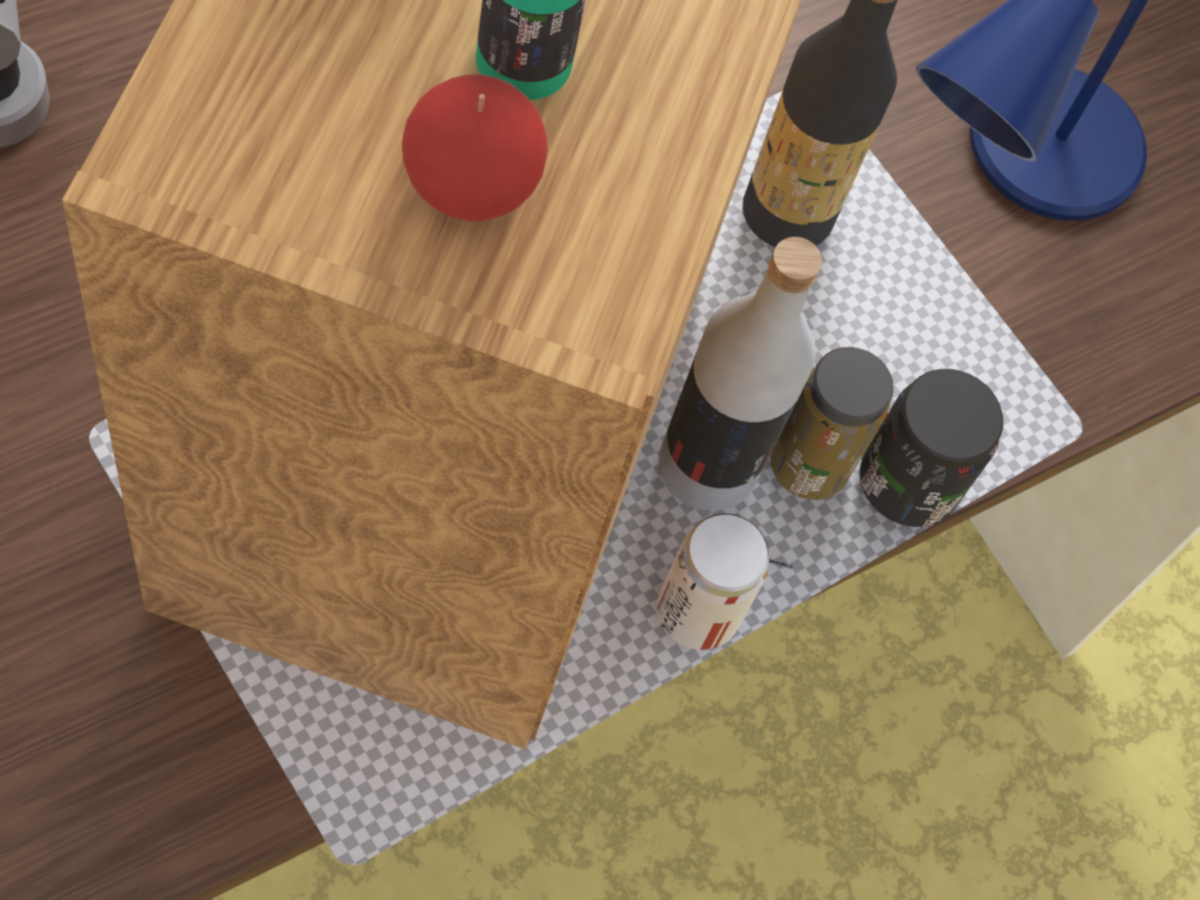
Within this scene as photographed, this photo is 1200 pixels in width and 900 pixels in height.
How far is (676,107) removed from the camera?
3.223 ft

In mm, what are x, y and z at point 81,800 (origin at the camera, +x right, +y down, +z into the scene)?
(-343, 232, 1330)

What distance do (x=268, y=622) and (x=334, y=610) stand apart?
81 mm

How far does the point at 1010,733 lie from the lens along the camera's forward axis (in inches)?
96.44

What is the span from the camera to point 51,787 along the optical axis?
4.366ft

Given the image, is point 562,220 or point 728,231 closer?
point 562,220

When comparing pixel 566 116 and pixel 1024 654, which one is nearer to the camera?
pixel 566 116

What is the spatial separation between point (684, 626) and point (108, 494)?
0.418m

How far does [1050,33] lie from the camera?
116.7 cm

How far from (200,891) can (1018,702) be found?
4.561 ft

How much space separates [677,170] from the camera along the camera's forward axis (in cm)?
96.7

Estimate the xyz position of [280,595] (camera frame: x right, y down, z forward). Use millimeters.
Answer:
(-203, 92, 1276)

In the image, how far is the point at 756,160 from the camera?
1554mm

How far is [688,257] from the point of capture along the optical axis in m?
0.947

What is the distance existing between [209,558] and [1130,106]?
2.923 feet

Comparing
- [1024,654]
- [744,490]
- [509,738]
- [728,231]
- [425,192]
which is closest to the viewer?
[425,192]

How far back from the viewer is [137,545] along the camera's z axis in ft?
4.206
